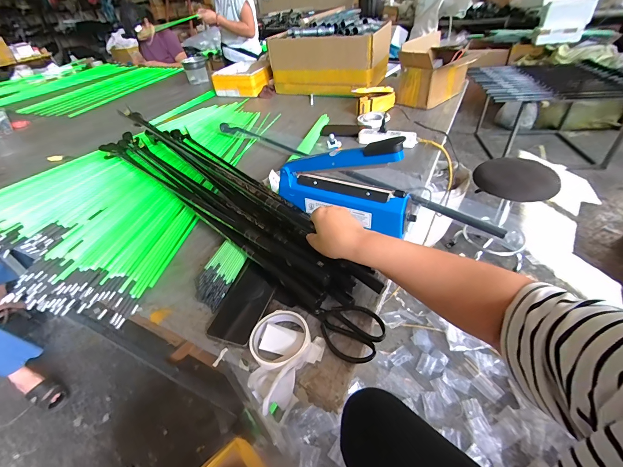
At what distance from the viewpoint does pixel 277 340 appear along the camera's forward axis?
1.452 ft

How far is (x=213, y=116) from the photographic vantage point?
1.14 meters

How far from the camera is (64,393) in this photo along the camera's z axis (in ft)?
3.87

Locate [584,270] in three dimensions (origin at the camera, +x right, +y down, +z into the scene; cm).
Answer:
(109.4, 14.9, 119.8)

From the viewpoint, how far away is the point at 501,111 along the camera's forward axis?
6.089 ft

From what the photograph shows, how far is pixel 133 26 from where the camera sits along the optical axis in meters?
1.86

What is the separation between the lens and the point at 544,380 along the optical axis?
27.9cm

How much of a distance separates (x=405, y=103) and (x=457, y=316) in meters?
0.95

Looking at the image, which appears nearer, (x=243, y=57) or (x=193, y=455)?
(x=193, y=455)

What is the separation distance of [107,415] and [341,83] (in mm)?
1553

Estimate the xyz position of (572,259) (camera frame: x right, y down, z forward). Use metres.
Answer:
(1.076, 0.106, 1.228)

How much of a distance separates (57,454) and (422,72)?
179.0cm

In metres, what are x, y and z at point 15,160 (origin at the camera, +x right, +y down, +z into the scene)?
(-1.110, -0.275, 1.120)

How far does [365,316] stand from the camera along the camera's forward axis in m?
0.47

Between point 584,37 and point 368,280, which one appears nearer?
point 368,280

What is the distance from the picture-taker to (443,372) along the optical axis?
109.4cm

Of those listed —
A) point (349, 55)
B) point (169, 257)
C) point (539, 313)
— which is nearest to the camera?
point (539, 313)

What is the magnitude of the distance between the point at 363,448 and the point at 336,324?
308 millimetres

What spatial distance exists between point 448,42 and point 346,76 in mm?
1743

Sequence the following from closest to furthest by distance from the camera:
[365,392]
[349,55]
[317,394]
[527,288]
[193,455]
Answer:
[527,288] → [317,394] → [365,392] → [193,455] → [349,55]

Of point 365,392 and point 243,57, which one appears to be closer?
point 365,392

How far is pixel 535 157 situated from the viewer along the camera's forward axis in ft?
5.38

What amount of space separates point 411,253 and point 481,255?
45.20 inches
